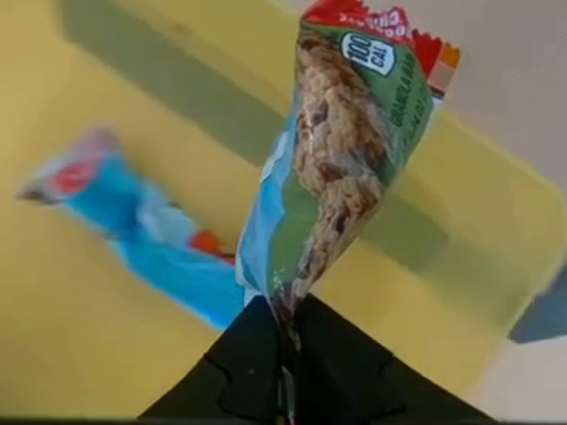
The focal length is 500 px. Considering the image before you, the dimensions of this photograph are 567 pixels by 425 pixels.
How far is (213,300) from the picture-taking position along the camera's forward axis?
21.0cm

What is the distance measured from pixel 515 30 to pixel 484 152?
0.056 m

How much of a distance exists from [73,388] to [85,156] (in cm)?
11.4

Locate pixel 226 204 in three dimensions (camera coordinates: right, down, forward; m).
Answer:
(-0.027, -0.003, 0.229)

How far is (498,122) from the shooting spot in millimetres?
245

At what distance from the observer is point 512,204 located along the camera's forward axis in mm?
248

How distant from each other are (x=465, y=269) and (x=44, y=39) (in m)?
0.221

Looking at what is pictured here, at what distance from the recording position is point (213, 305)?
211mm

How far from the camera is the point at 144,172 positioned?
0.223 metres

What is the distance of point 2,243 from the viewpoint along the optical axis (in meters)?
0.215

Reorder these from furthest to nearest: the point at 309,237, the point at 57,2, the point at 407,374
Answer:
the point at 57,2 > the point at 309,237 > the point at 407,374

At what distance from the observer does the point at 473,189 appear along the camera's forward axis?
0.805 ft

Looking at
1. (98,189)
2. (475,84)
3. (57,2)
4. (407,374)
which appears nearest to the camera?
(407,374)

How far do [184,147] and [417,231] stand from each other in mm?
115

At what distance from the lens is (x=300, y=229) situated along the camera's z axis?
0.318 feet

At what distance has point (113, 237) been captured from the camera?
0.686 ft

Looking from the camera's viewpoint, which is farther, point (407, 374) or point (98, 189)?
point (98, 189)

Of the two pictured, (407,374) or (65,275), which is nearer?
(407,374)

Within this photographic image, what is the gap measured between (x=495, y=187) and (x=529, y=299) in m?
0.055

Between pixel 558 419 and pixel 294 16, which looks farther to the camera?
pixel 558 419

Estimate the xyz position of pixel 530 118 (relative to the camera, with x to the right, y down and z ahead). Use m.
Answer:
(0.112, -0.043, 0.247)

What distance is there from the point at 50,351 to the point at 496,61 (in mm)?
245

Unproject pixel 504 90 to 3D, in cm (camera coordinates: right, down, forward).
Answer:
(9.9, -5.5, 24.4)
